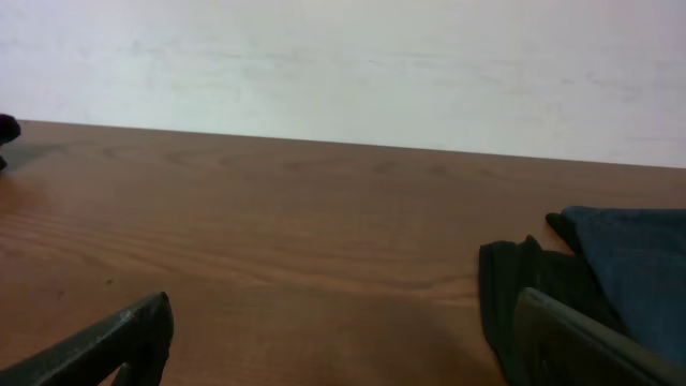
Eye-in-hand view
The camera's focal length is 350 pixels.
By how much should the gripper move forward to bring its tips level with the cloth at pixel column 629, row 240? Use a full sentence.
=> Looking down the gripper's axis, the fingertips are behind the cloth at pixel column 629, row 240 by 22.7cm.
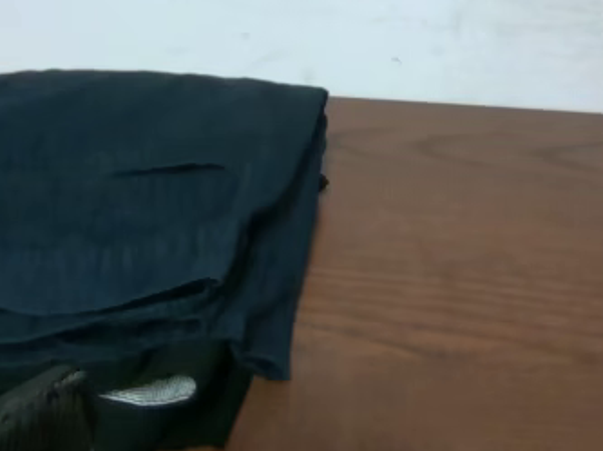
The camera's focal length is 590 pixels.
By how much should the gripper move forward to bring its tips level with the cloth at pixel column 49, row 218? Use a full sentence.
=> Looking down the gripper's axis, the fingertips are behind the cloth at pixel column 49, row 218 by 19.0cm.
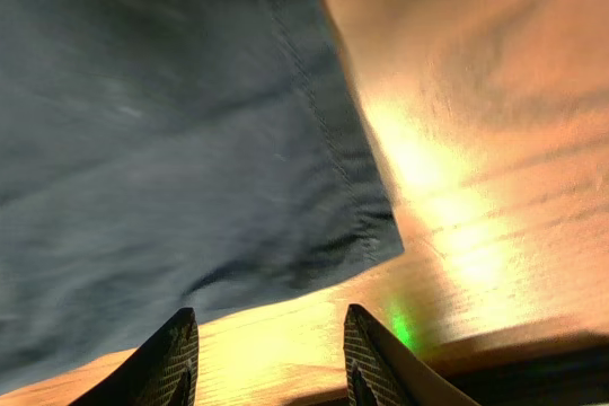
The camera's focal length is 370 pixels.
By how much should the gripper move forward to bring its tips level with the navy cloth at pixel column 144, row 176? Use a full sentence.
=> Looking down the gripper's axis, the fingertips are behind the navy cloth at pixel column 144, row 176 by 5.3cm.
